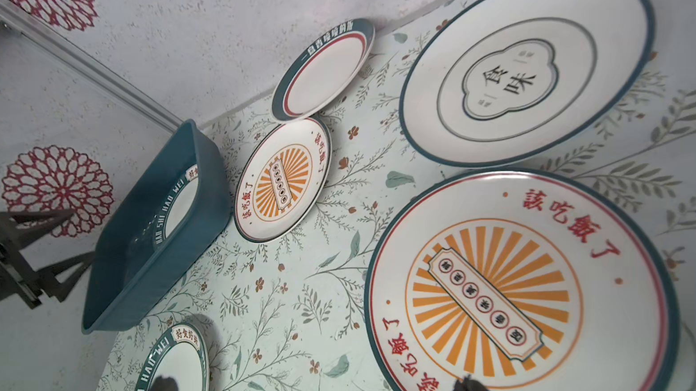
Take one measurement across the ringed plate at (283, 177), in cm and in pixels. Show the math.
Real size ≈ 17.8 cm
Edge pixels: (249, 240), (316, 118)
Size in the image = √((316 − 249)² + (240 − 118)²) = 139 px
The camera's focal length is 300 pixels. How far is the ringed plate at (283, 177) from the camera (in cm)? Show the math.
Depth = focal length × real size / size in the image = 300 × 17.8 / 139 = 38.4 cm
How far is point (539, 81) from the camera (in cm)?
24.4
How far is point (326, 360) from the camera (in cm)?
28.2
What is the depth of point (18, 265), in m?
0.383
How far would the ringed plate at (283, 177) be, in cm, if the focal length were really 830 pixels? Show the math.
Depth = focal length × real size / size in the image = 830 × 17.8 / 139 = 106.3 cm
